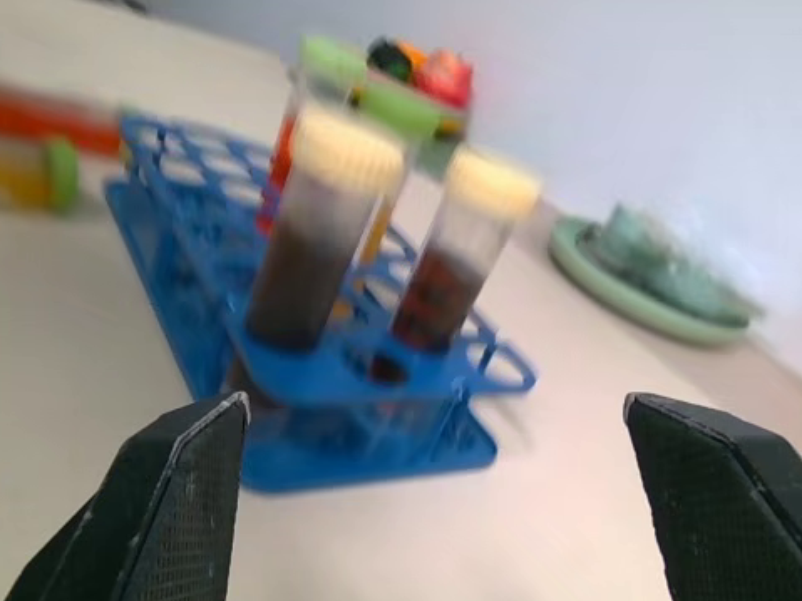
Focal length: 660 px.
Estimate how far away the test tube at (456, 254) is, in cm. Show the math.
Physical size ≈ 7.8 cm
Endpoints: (410, 347), (502, 163)
Size in the image = √((502 − 410)² + (347 − 163)²) = 206 px
Depth = focal length × physical size / size in the image = 660 × 7.8 / 206 = 25.0 cm
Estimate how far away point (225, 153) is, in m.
0.370
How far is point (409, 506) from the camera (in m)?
0.258
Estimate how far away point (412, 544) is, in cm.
24.0
